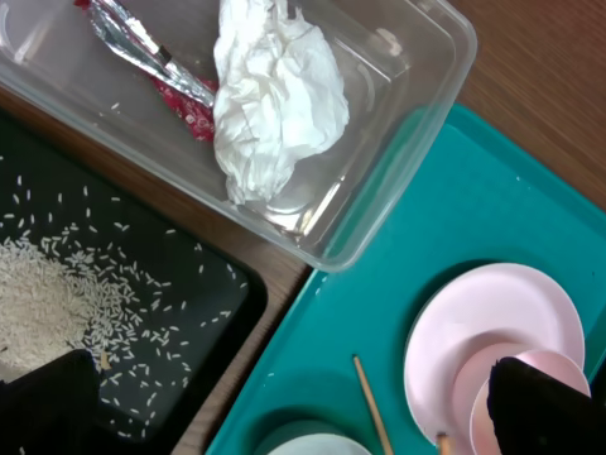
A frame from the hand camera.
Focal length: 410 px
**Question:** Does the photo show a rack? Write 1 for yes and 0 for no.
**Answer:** 0

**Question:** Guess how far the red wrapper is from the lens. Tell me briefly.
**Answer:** Around 27.9 cm.

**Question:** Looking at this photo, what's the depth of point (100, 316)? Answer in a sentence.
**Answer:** Point (100, 316) sits about 32.0 cm away.

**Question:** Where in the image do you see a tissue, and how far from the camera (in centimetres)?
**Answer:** (274, 94), 29.2 cm

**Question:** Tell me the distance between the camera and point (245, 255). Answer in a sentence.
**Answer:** Point (245, 255) sits about 34.5 cm away.

